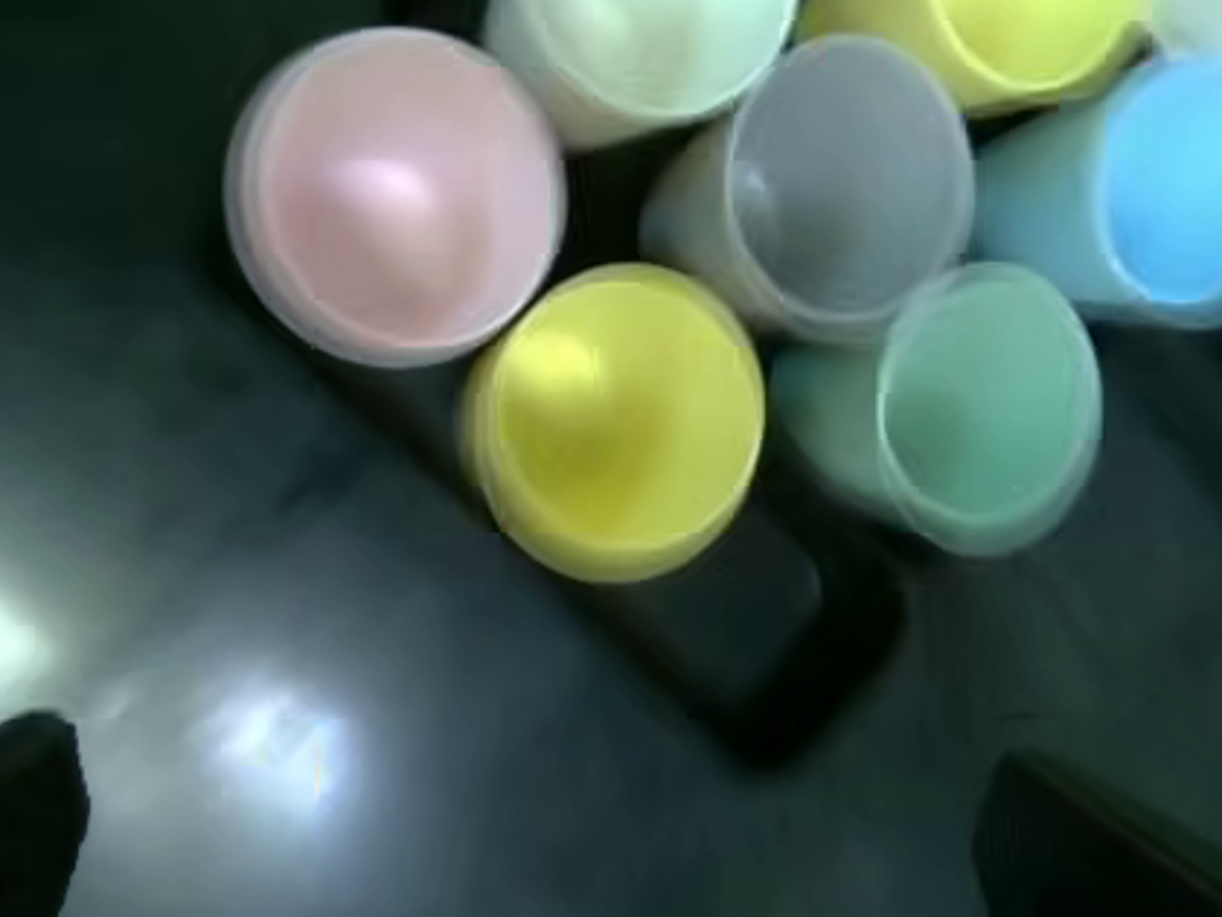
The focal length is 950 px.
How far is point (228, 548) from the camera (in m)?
0.311
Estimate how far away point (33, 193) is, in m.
0.286
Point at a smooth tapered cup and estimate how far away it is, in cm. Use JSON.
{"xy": [944, 423], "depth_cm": 30.1}
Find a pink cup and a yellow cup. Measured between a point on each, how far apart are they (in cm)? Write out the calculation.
Pink cup: at (394, 179), depth ≈ 25.5 cm
Yellow cup: at (612, 411), depth ≈ 27.4 cm
Offset across the image ≈ 8.7 cm
Depth offset = 27.4 - 25.5 = 1.9 cm
Total distance = √(offset across the image² + depth offset²) = √(8.7² + 1.9²) = 8.9 cm
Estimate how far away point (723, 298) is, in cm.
27.0
